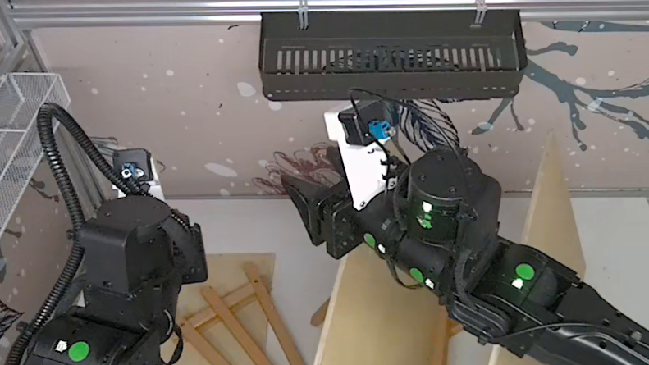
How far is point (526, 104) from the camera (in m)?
1.119
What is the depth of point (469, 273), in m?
0.487
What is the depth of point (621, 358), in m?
0.455
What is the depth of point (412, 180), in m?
0.468
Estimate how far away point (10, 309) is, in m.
0.982
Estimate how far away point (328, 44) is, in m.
0.961
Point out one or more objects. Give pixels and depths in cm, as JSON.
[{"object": "black hanging basket", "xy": [299, 60], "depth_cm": 94.9}]
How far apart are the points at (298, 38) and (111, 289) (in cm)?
59.0
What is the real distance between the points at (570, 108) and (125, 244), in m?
0.931
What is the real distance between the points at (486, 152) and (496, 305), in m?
0.778
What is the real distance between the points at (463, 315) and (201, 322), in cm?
61.6
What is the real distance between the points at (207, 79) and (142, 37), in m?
0.125
